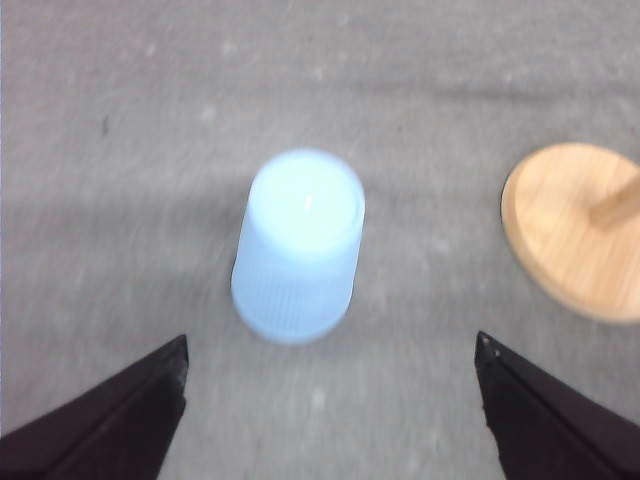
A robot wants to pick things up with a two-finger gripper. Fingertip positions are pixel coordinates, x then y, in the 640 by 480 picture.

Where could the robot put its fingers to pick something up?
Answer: [[228, 228], [370, 256]]

